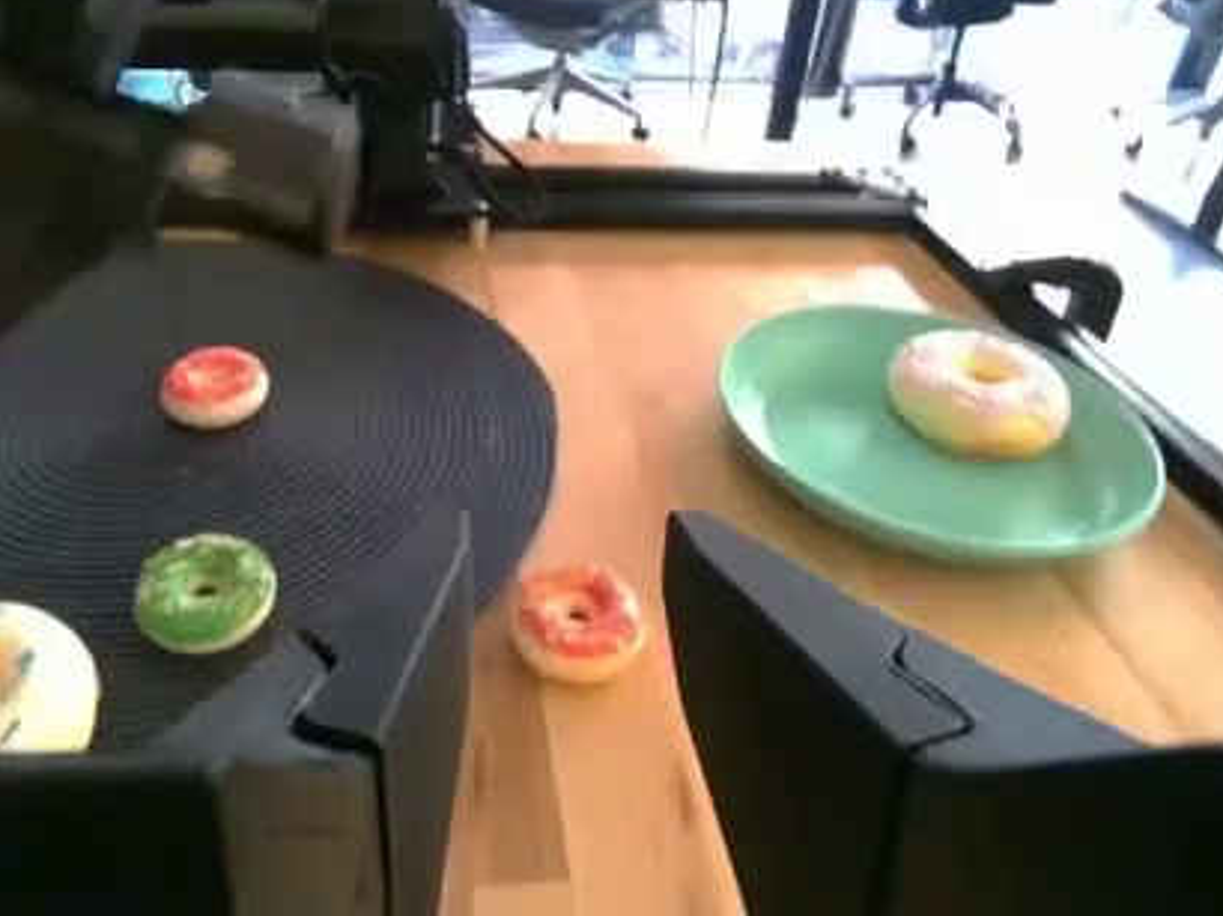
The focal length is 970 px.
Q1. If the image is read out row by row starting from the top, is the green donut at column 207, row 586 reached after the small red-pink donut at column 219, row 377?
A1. yes

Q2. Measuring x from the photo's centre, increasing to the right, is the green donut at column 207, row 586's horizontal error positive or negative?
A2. negative

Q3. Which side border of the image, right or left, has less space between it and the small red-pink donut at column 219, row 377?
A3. left

